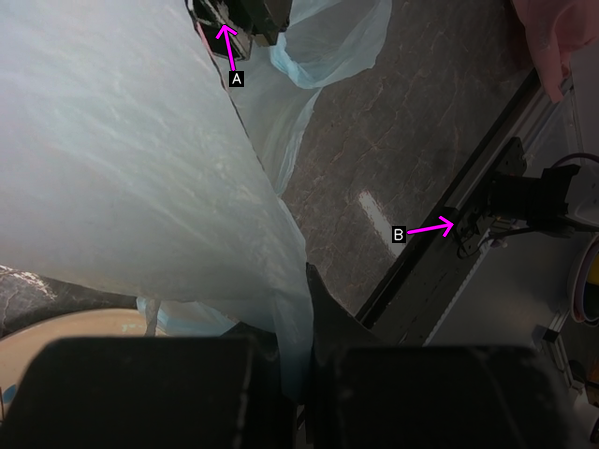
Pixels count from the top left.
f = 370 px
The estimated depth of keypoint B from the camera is 0.516m.
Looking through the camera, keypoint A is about 0.164m away.
